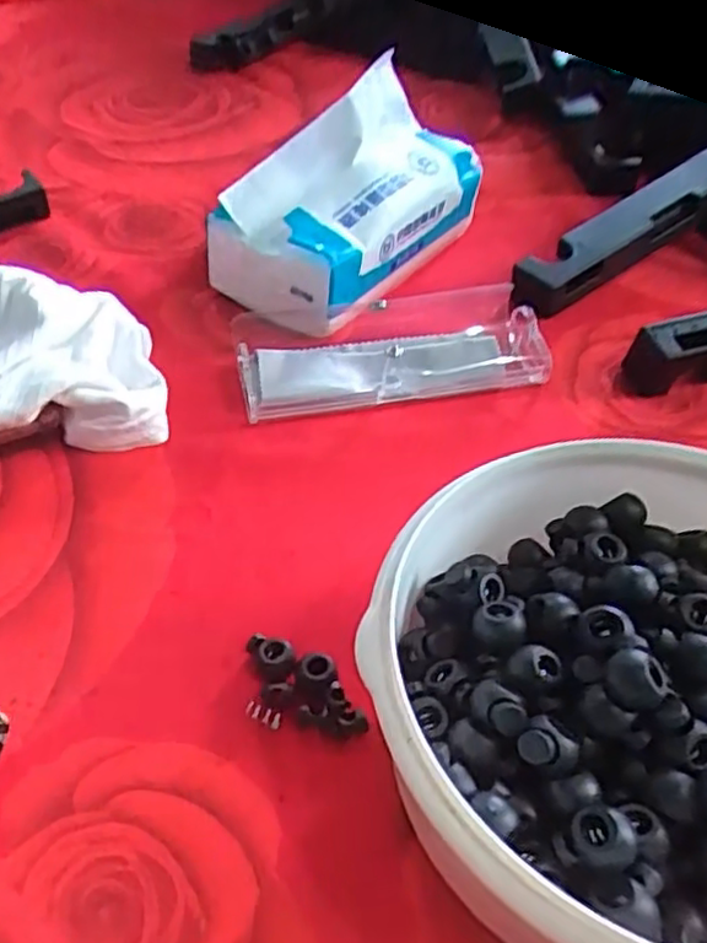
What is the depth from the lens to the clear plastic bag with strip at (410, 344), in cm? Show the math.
Edges: (237, 372), (541, 332)
Real size parallel to the image plane ≈ 16.2 cm
Size in pixels = sqrt((541 - 237)^2 + (372 - 332)^2) = 307 px
Focal length ≈ 770 px
Depth = focal length * real size / size in pixels = 770 * 16.2 / 307 = 40.6 cm
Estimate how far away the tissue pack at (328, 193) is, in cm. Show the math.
Edges: (239, 305), (436, 133)
Real size parallel to the image plane ≈ 15.5 cm
Size in pixels = sqrt((436 - 239)^2 + (305 - 133)^2) = 262 px
Depth = focal length * real size / size in pixels = 770 * 15.5 / 262 = 45.6 cm
